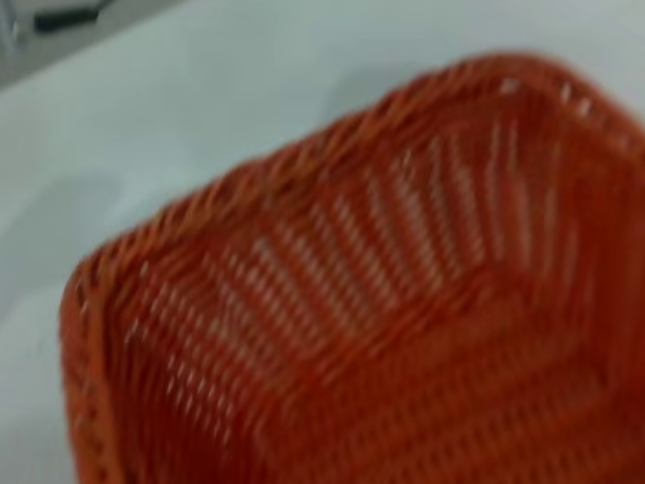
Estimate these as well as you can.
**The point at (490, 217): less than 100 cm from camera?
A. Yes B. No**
A.

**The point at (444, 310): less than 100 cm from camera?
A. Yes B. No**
A.

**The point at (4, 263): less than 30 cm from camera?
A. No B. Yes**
A.

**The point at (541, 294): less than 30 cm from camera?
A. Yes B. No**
B.

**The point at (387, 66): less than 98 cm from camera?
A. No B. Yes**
B.

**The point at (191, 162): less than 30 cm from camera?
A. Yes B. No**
B.

